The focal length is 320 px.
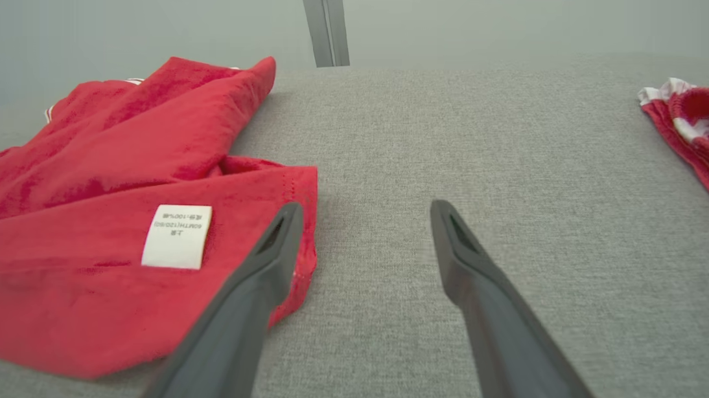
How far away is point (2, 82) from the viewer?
2.653 feet

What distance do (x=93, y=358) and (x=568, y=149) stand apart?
0.299 meters

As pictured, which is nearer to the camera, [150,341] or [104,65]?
[150,341]

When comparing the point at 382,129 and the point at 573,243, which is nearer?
the point at 573,243

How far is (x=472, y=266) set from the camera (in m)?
0.081

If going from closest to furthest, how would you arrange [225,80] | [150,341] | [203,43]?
[150,341] → [225,80] → [203,43]

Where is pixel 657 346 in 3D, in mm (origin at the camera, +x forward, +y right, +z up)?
(135, 131, -64)

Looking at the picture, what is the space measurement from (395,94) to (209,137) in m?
0.177

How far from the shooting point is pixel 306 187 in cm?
16.8

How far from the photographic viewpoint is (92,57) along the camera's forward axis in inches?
28.84

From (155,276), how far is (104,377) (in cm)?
5.3

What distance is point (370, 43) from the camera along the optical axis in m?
0.650

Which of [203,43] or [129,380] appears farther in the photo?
[203,43]

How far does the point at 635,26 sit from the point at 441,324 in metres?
0.748

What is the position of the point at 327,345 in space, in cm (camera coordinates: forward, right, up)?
(14.8, -1.2, -6.7)

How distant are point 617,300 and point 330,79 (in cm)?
31.0

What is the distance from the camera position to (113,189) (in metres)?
0.184

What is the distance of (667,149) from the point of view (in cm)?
21.5

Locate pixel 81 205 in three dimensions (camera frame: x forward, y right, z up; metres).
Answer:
(0.167, -0.146, -0.004)

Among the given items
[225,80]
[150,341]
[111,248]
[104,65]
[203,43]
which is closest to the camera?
[150,341]

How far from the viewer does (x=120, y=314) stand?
0.472 ft

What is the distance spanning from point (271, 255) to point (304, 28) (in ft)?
2.207

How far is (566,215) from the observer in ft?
0.599
